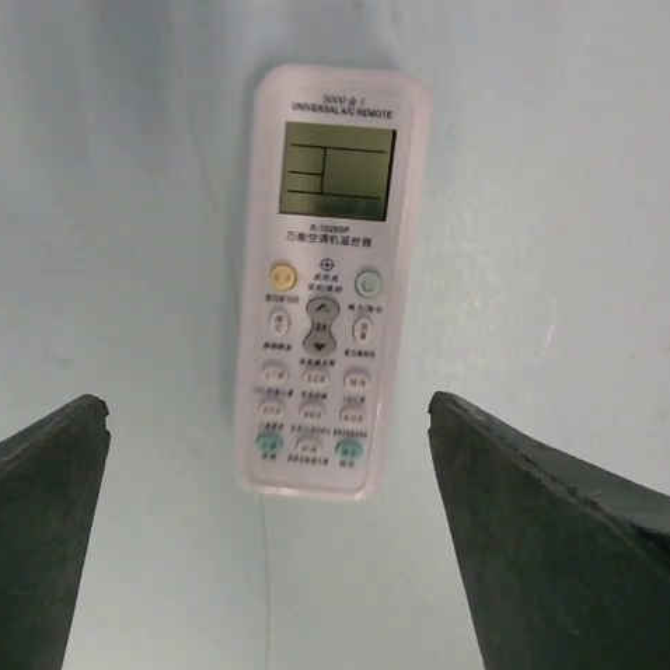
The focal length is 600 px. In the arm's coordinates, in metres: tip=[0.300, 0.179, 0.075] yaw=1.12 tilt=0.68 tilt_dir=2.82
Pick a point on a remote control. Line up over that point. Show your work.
Remote control: pixel (341, 119)
Spot straight below the gripper: (280, 367)
Error right in the image ≈ 0.017 m
Error up in the image ≈ 0.073 m
Image right, in the arm's axes = (cos(yaw), sin(yaw)) = (cos(1.12), sin(1.12)) = (0.436, 0.900)
Image up, in the arm's axes = (-sin(yaw), cos(yaw)) = (-0.900, 0.436)
Move = error right · image right + error up · image up = 0.017 · (0.436, 0.900) + 0.073 · (-0.900, 0.436) = (-0.058, 0.047) m
New position = tip + move = (0.300, 0.179) + (-0.058, 0.047) = (0.242, 0.226) m
Distance to move = √((-0.058)² + 0.047²) = 0.075 m
Lined up before the move (within 0.02 m)? 0.075 ≥ 0.02, so no
